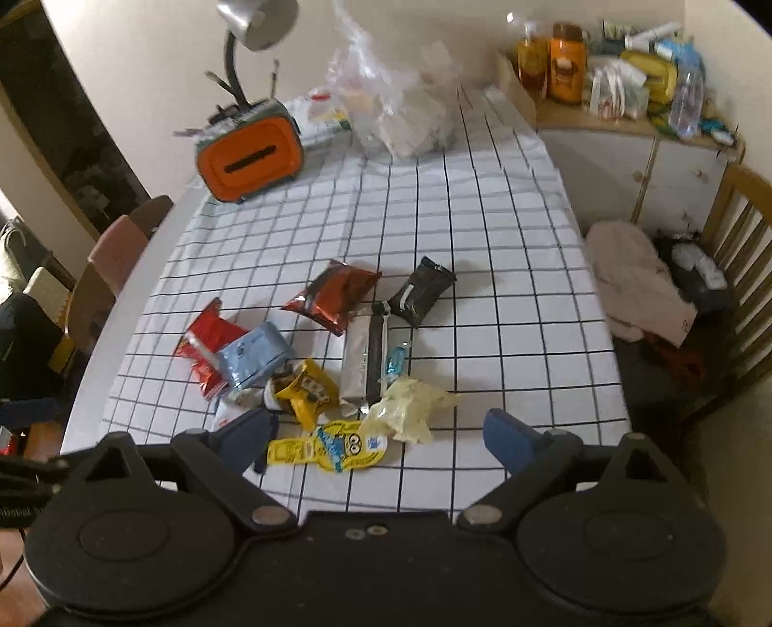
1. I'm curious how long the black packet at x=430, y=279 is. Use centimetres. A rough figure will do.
7 centimeters
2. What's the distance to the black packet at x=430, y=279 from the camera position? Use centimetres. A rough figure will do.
38 centimeters
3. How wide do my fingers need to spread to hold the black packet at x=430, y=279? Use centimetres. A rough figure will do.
4 centimeters
